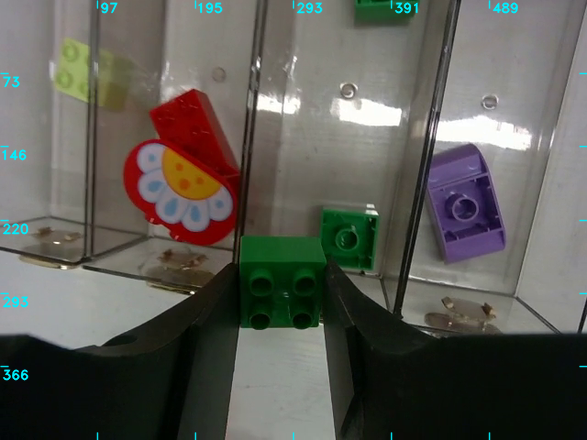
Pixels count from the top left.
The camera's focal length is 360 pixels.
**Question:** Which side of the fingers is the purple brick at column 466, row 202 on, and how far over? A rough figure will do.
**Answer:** 0.10 m to the right

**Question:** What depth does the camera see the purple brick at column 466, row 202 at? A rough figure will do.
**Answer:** about 0.19 m

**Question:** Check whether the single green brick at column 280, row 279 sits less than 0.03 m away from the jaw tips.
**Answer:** yes

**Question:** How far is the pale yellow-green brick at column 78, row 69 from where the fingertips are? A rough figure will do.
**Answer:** about 0.18 m

